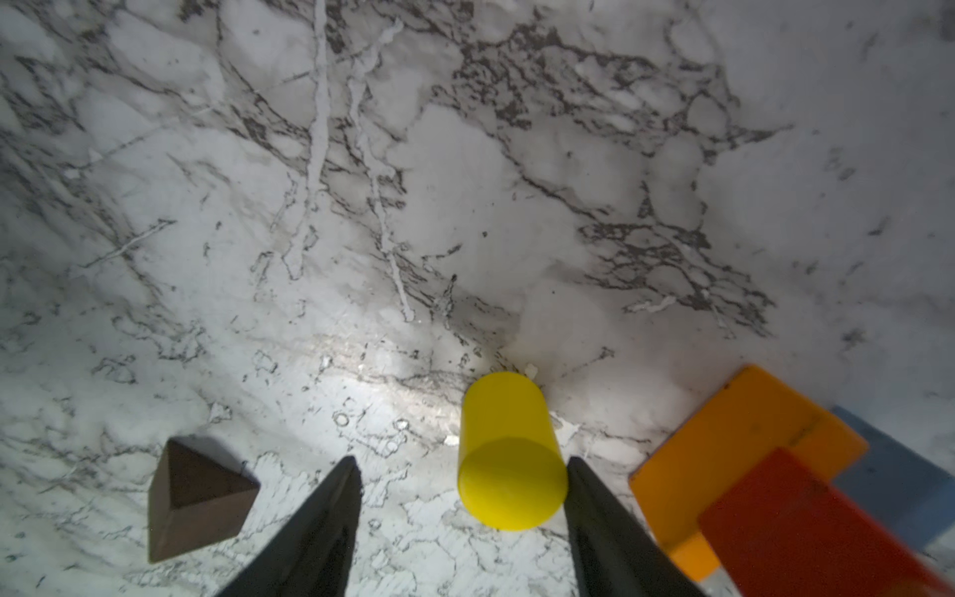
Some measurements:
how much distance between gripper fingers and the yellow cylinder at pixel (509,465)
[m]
0.017 metres
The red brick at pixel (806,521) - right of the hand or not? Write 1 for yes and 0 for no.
1
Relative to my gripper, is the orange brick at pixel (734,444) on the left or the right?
right
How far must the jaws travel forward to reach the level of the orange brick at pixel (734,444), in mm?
5 millimetres
